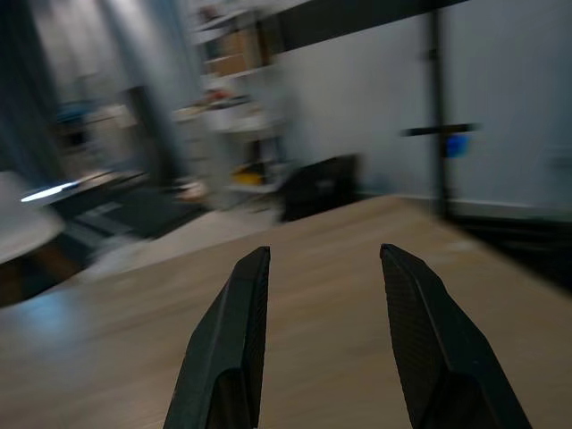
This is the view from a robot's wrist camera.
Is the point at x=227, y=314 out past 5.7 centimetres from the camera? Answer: Yes
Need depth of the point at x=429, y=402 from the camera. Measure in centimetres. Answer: About 7.1 centimetres.
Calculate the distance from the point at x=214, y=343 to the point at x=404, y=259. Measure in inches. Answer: Roughly 2.0 inches.
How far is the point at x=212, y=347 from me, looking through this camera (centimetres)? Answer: About 6.7 centimetres from the camera.
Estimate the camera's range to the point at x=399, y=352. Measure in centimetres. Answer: Approximately 8.8 centimetres.
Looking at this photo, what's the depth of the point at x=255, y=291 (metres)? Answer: Maybe 0.081 metres.
